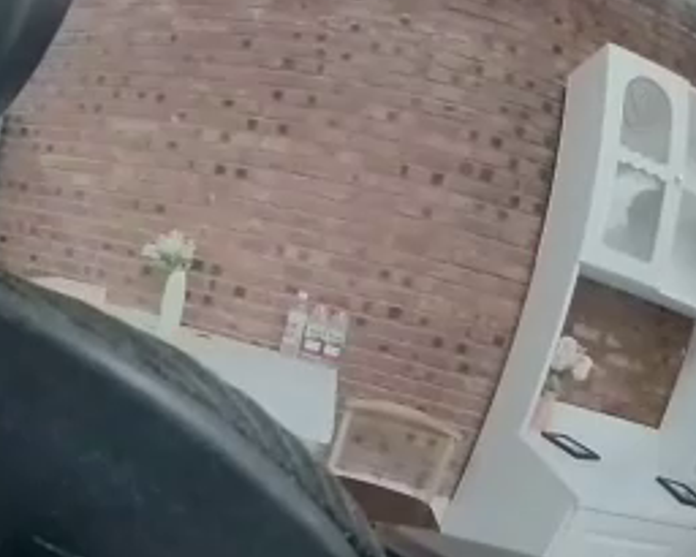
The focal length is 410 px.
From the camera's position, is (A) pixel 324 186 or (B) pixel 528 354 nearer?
(B) pixel 528 354

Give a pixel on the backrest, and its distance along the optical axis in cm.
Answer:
[104, 465], 4.7 cm

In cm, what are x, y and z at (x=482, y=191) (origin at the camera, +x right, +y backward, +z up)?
(46.5, -144.7, 29.9)

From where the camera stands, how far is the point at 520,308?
1.459 m

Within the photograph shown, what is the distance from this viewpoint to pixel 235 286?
1.427 metres

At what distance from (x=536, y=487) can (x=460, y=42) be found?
142.4 cm

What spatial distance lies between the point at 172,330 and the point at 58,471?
1392 mm

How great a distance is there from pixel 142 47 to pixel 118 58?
109 mm

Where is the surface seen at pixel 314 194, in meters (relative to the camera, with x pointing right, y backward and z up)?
(-0.111, -1.426, 0.292)

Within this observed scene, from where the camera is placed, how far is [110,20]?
136.2cm

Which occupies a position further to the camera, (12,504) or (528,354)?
(528,354)

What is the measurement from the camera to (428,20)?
1417mm

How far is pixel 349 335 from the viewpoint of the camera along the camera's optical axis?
1448 millimetres

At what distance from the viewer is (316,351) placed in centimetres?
136.7

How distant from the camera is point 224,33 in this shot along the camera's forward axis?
138.7 centimetres

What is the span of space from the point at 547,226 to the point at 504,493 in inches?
33.27

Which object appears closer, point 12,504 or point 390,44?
point 12,504

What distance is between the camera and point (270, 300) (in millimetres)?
1433
